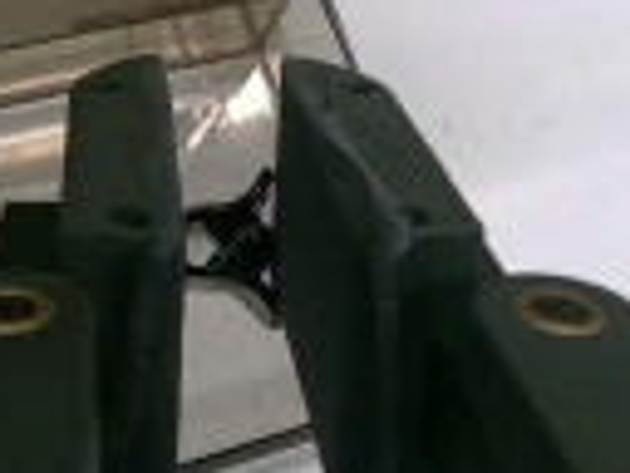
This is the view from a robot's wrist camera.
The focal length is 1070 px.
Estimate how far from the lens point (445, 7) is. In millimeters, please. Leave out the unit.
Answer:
201
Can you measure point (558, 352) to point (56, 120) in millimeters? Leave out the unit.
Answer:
115
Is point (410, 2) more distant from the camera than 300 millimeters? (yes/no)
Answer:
No
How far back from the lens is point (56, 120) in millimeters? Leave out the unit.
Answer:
170
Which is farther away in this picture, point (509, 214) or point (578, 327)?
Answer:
point (509, 214)
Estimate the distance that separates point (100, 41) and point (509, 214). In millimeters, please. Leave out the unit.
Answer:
75
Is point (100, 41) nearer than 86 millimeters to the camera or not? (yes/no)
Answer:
No
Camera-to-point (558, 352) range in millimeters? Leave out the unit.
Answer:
74
